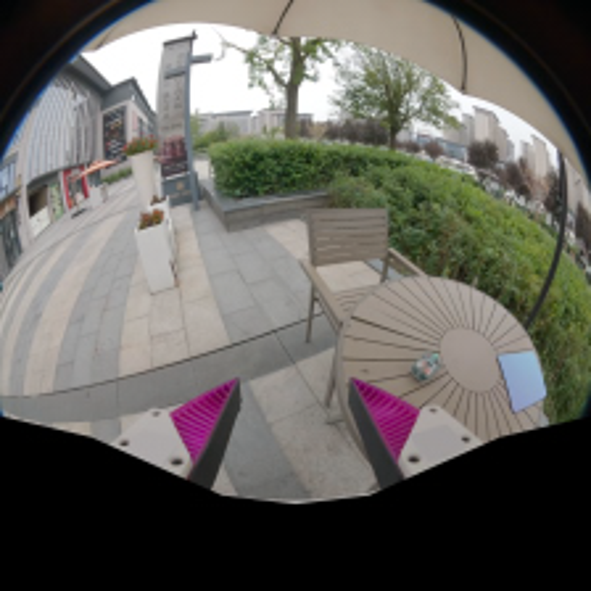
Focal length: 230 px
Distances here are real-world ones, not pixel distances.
How far from point [251, 120] is point [444, 127]?

5.11 m

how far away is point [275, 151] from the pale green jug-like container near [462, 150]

no pale green jug-like container visible

I'd like to know how much farther point [373, 180] is than the wooden chair near [349, 251] from where the camera is.

1.61 m

Let me know the depth of the round wooden slatted table near [436, 344].

0.55 m

